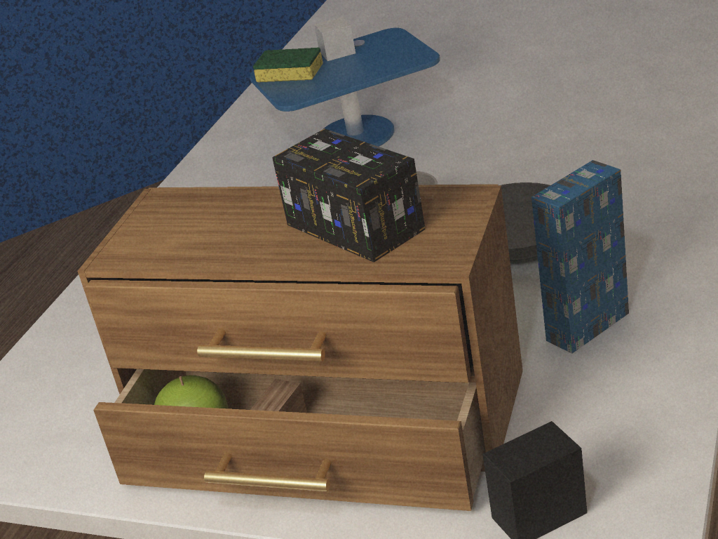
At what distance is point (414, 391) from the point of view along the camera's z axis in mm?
1256

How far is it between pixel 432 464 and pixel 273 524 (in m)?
0.17

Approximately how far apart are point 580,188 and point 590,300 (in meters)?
0.13

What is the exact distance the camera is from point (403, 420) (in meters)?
1.07

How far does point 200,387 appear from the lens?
1.22 metres

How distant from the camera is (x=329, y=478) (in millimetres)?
1130

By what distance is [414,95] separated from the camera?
190.5cm

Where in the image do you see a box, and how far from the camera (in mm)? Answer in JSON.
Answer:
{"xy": [536, 482], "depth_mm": 1041}

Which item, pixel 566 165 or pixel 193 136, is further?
pixel 193 136

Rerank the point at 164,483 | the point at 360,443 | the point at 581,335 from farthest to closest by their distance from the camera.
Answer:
the point at 581,335 > the point at 164,483 > the point at 360,443

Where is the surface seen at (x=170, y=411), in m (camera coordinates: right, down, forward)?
(-0.177, 0.133, 1.141)

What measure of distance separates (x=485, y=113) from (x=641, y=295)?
54.0 centimetres

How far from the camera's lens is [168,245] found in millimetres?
1169

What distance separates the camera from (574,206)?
1208mm

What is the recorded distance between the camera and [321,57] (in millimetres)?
1763

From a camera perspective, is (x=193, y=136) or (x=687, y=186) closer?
(x=687, y=186)

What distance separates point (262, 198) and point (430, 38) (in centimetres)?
96.0

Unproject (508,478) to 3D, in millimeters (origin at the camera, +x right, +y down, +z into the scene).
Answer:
(127, 177, 1030)
